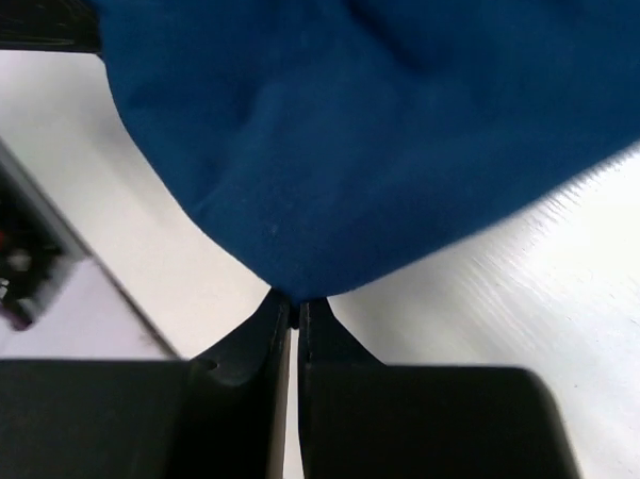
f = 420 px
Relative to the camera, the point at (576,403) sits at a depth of 22 centimetres.
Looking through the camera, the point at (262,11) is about 20 centimetres away.
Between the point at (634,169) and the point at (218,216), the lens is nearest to the point at (218,216).
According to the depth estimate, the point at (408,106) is 21 centimetres from the camera.
